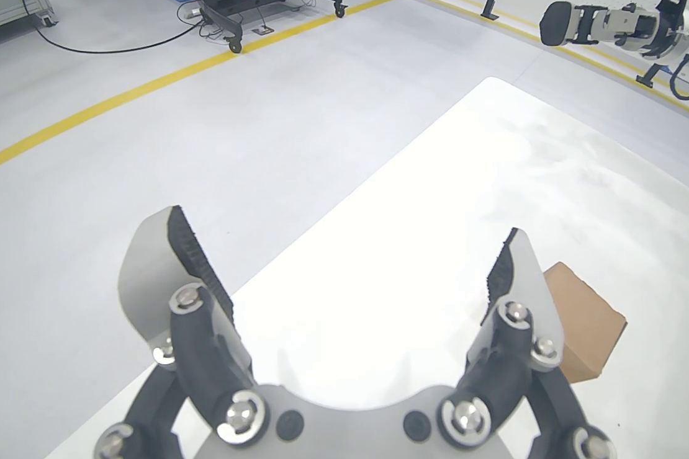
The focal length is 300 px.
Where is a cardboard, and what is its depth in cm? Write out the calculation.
Position in the image: (594, 326)
Edges: (582, 280), (598, 375)
Span in the image = √((598 − 582)² + (375 − 280)²) = 96 px
Actual span ≈ 8.9 cm
Depth = focal length × actual span ÷ span in the image = 300 × 8.9 ÷ 96 = 27.8 cm
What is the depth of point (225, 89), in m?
1.580
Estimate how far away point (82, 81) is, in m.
1.521
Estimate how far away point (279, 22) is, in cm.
213.5
